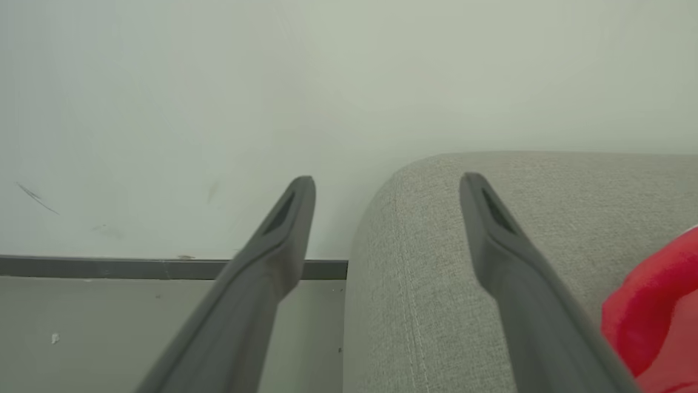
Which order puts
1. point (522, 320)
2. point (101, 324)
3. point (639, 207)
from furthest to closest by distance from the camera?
point (101, 324) → point (639, 207) → point (522, 320)

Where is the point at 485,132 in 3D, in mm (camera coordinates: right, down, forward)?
(172, -79, 443)

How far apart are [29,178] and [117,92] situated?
0.212 metres

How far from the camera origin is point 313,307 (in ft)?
1.971

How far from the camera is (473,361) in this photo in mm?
184

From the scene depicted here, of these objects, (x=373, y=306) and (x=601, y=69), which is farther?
(x=601, y=69)

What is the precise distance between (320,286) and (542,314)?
0.586 m

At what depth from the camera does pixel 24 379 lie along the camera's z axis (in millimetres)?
506

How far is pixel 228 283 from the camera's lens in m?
0.074

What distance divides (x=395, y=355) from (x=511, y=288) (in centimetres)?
16.1

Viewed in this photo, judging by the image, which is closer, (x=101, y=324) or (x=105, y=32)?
(x=105, y=32)

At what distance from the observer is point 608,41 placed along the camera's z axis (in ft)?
1.200

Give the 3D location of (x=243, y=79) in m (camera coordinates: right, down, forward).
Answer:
(-0.116, -0.131, 0.410)

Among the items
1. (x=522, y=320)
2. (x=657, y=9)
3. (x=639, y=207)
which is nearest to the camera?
(x=522, y=320)

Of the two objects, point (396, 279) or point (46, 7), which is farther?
point (46, 7)

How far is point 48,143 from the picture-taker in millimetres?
471

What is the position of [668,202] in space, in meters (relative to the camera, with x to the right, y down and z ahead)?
(0.240, 0.005, 0.257)

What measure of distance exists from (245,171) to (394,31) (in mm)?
262

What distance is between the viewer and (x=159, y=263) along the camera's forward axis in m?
0.615

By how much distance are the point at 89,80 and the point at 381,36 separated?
333 millimetres

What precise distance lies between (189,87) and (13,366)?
0.466m

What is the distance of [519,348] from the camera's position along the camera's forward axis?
0.068m

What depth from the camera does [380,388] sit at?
218 millimetres
